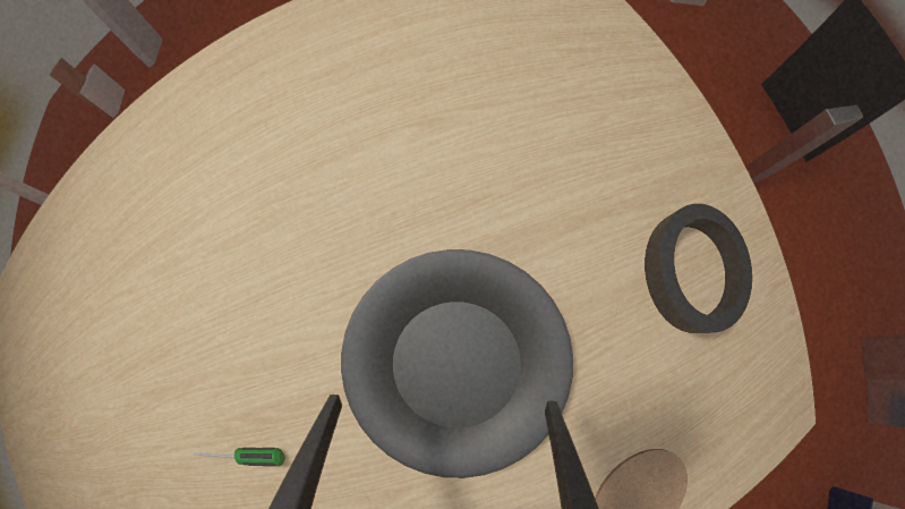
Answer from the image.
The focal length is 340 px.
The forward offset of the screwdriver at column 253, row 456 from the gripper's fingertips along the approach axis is 0.014 metres.
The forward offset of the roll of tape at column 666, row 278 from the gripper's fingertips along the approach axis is 0.095 metres.
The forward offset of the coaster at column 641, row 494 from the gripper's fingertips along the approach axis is 0.005 metres.
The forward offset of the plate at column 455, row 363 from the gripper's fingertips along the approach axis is 0.076 metres.
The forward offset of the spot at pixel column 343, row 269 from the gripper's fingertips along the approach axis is 0.118 metres.
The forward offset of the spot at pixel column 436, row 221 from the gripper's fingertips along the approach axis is 0.141 metres.
